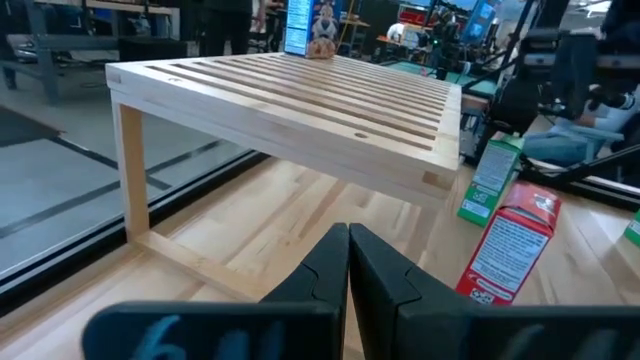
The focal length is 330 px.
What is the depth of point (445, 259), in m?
0.375
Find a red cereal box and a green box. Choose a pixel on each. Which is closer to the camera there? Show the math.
Red cereal box: pixel (518, 231), depth ≈ 24.1 cm
Green box: pixel (494, 171), depth ≈ 42.7 cm
Comparison: 24.1 < 42.7
Closer: red cereal box
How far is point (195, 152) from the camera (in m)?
2.333
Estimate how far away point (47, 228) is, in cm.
146.7
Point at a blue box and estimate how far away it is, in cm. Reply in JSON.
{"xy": [312, 39], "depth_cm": 42.8}
